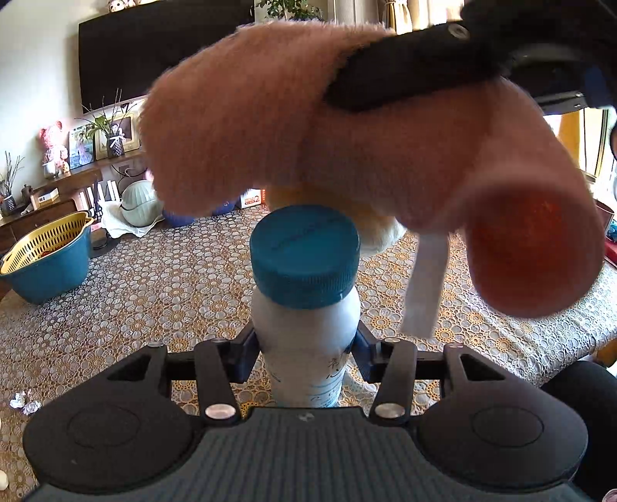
- d(the blue screw cap at (305, 255), the white bottle at (305, 340)) (millimeters): 34
- camera-to-spot at (95, 409) distance (millimeters): 49
- the white bottle at (305, 340) range from camera (millimeters): 99
- extra depth of the spot at (117, 216) over the blue screw cap at (305, 255) (millimeters): 371
